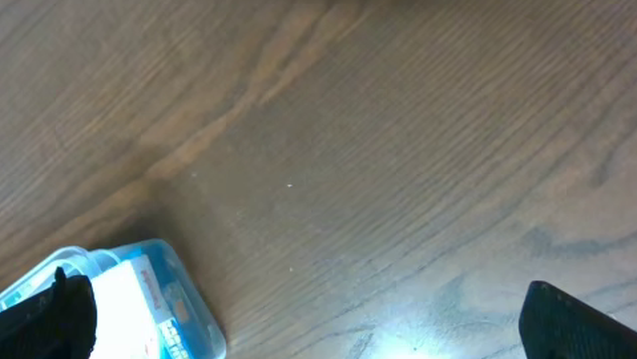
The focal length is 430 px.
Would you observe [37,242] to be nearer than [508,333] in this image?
No

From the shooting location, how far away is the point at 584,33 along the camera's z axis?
265 millimetres

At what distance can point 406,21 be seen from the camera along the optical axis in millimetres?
292

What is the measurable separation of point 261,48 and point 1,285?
13.10 inches

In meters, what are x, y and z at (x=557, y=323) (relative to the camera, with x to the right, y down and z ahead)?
(0.046, 0.028, 0.085)

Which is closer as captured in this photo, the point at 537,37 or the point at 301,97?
the point at 537,37

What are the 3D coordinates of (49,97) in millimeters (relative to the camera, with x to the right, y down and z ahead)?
(-240, -73, 373)

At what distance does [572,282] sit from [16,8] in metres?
0.500

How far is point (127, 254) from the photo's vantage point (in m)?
0.307

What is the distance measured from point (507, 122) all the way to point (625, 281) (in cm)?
11.9

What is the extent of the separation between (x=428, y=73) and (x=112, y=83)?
258 mm

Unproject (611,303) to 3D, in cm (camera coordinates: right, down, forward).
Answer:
(18.1, 7.7, 27.4)

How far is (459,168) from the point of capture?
0.290 meters

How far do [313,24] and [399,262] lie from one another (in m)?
0.181

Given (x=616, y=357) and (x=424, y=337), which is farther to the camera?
(x=424, y=337)

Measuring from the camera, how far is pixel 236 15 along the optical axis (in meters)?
0.323

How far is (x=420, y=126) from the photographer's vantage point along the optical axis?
0.967 feet

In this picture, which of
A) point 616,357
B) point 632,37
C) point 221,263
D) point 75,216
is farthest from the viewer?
point 75,216

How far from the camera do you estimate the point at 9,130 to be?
38.8cm

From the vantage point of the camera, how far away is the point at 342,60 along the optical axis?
305 mm

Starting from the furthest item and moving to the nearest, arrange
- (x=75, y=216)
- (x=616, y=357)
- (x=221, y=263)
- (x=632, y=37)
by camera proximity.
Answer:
(x=75, y=216) > (x=221, y=263) > (x=632, y=37) > (x=616, y=357)

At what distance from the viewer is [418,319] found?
30.5 centimetres

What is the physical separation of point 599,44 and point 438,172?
0.408 feet
